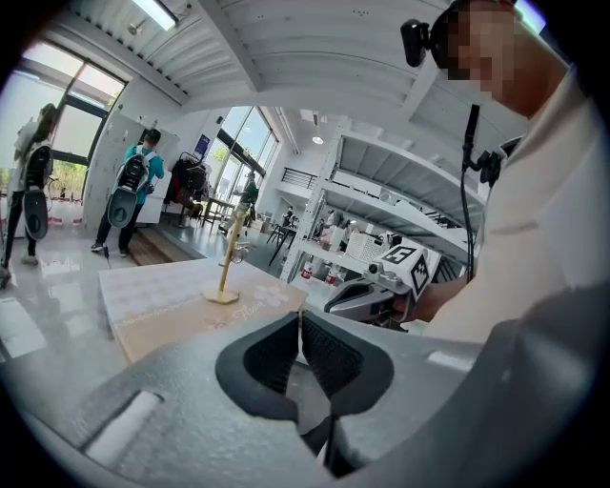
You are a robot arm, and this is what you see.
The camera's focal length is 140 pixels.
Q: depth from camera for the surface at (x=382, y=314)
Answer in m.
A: 0.20 m.
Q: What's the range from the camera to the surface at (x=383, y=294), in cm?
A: The camera is 20 cm from the surface at (x=383, y=294).
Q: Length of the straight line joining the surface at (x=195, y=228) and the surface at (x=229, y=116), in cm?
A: Around 349 cm, point to point.
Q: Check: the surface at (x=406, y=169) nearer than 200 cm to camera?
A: Yes
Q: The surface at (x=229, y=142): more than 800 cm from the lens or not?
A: No
